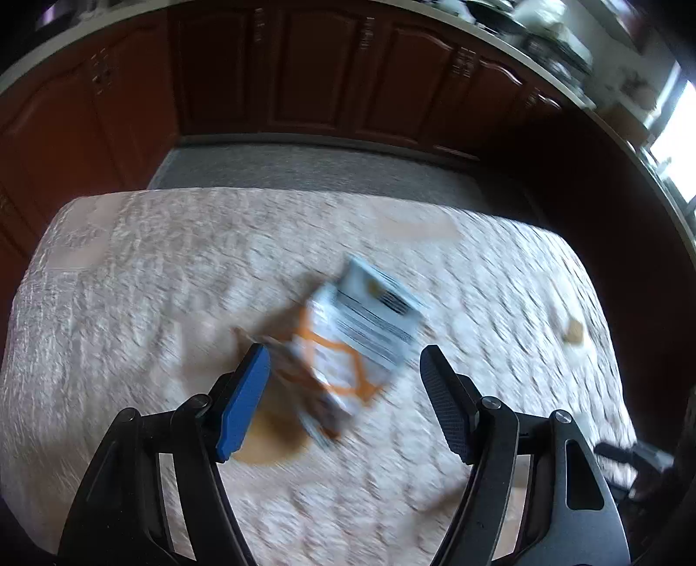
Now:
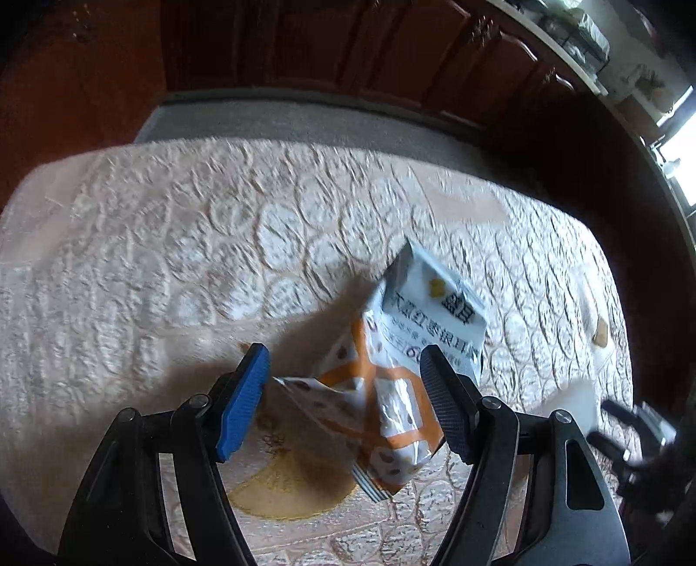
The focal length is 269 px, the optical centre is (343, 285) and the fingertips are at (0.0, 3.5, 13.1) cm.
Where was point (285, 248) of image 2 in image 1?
[267, 265]
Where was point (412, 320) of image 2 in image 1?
[355, 312]
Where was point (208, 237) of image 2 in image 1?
[215, 256]
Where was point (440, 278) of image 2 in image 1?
[375, 280]
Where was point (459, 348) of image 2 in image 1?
[397, 335]
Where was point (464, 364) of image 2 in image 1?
[401, 347]
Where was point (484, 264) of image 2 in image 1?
[430, 273]
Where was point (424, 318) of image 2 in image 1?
[365, 310]
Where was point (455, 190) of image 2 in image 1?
[408, 216]
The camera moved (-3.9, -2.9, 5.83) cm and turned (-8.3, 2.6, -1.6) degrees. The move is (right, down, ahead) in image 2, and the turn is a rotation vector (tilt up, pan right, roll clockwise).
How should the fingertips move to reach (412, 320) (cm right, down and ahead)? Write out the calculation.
Match in image 1: (355, 312)
Lens distortion: small
Without the rotation = (355, 312) rotated by (8.3, -2.6, 1.6) degrees = (343, 273)
Shift in x = 343 - 412 = -69 px
Pixels from centre = 343 - 343 = 0 px
Depth = (focal length * move right - pixels from centre * move ahead) / shift = (269 * (-3.9) - 0 * 5.83) / (-69) = (-1049.1 - 0) / (-69) = -1049.1 / (-69) = 15.2 cm
Right of the camera = (x - centre x) * depth / focal length = (412 - 343) * 15.2 / 269 = 3.9 cm
Down from the camera = (y - centre y) * depth / focal length = (320 - 285) * 15.2 / 269 = 2.0 cm
Offset = (right, down, depth) - fingertips = (3.9, 2.0, 15.2) - (0.0, 3.5, 13.1) = (3.9, -1.5, 2.1) cm
Would closing now pinch that exact spot? no
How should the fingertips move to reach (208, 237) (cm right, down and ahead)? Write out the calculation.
Match in image 1: (215, 256)
Lens distortion: large, but it has little effect on this depth
Without the rotation = (215, 256) rotated by (8.3, -2.6, 1.6) degrees = (197, 211)
Shift in y = 211 - 237 = -26 px
Pixels from centre = 211 - 285 = -74 px
Depth = (focal length * move down - pixels from centre * move ahead) / shift = (269 * (-2.9) - (-74) * 5.83) / (-26) = (-780.1 - (-431.42)) / (-26) = -348.68 / (-26) = 13.4 cm
Right of the camera ~ -7.5 cm
Down from the camera ~ -2.7 cm
Offset = (right, down, depth) - fingertips = (-7.5, -2.7, 13.4) - (0.0, 3.5, 13.1) = (-7.5, -6.2, 0.3) cm
Would closing now pinch that exact spot? no
